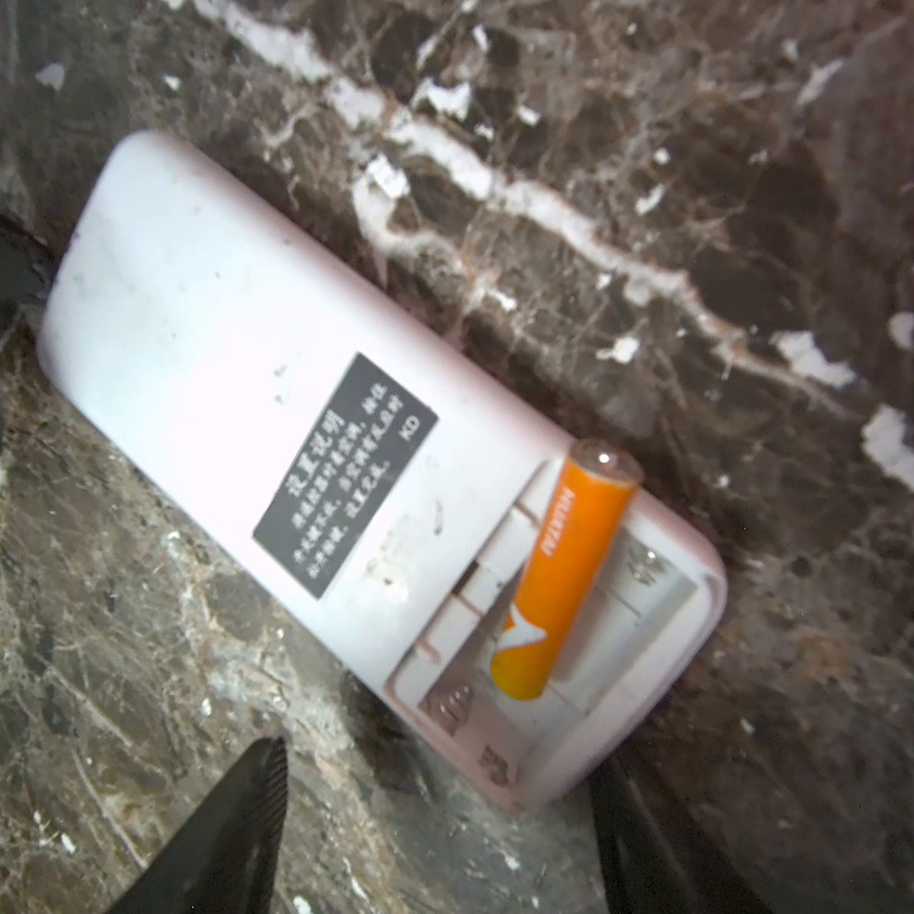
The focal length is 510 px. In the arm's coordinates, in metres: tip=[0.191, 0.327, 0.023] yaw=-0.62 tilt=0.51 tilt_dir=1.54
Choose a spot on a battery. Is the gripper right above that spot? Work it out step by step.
Battery: at (600, 480)
Where the gripper would land: (444, 734)
Gap right in the image ≈ 0.030 m
Gap up in the image ≈ 0.051 m
Image right, in the arm's axes = (cos(yaw), sin(yaw)) = (cos(-0.62), sin(-0.62)) = (0.814, -0.581)
Image up, in the arm's axes = (-sin(yaw), cos(yaw)) = (0.581, 0.814)
Move = gap right × image right + gap up × image up = 0.030 × (0.814, -0.581) + 0.051 × (0.581, 0.814) = (0.054, 0.024) m
Goal = tip + move = (0.191, 0.327) + (0.054, 0.024) = (0.245, 0.351) m
Distance to move = √(0.054² + 0.024²) = 0.059 m
Lined up (within 0.02 m)? 0.059 ≥ 0.02, so no
